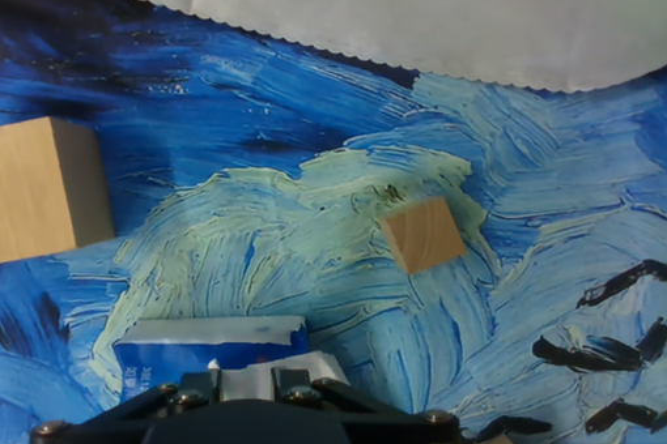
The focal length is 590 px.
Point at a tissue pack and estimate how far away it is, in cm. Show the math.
Position in the image: (205, 357)
Edges: (120, 362), (301, 317)
Span in pixels = √((301 - 120)² + (362 - 317)²) = 187 px
Real span ≈ 9.4 cm
Distance from the camera = focal length × real span / span in pixels = 590 × 9.4 / 187 = 29.7 cm
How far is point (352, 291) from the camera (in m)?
0.315
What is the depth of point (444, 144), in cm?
31.1
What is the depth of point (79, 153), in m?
0.288
